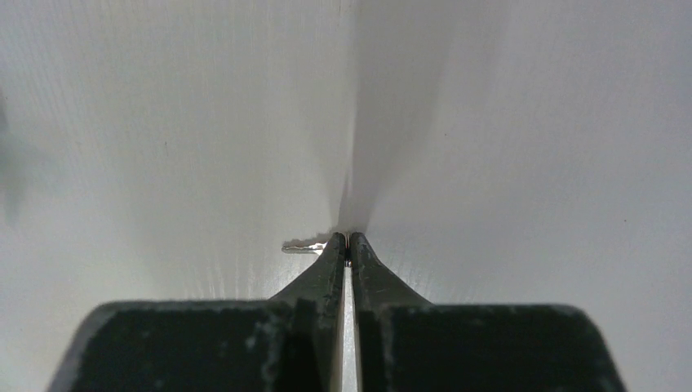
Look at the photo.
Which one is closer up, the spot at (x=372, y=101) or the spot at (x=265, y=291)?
The spot at (x=372, y=101)
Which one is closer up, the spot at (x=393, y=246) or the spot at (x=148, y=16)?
The spot at (x=148, y=16)
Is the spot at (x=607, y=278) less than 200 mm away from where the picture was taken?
Yes
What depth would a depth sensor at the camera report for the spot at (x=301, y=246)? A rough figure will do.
161 mm
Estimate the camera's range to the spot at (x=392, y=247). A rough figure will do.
155 mm
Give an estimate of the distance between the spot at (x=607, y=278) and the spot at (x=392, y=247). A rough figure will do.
94 mm
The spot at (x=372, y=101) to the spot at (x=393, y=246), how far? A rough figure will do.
64 mm
